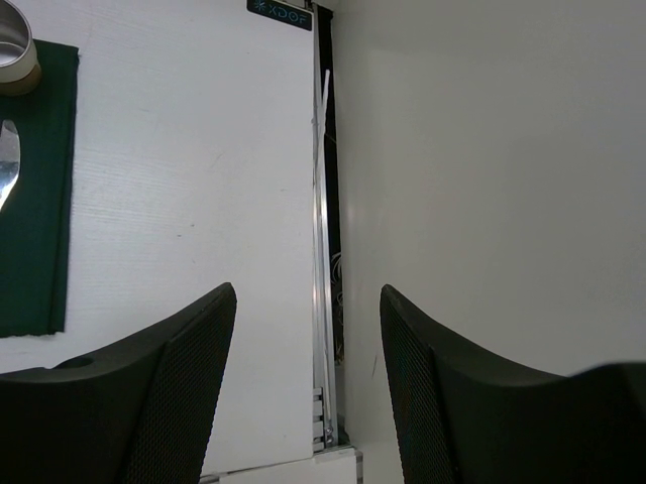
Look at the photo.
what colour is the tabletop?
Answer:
The tabletop is white.
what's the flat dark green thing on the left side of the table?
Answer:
a folded cloth
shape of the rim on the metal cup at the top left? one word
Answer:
round
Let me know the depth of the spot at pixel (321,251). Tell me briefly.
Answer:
61.1 centimetres, roughly.
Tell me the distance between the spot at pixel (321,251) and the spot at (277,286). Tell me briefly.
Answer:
Estimated: 9.4 centimetres.
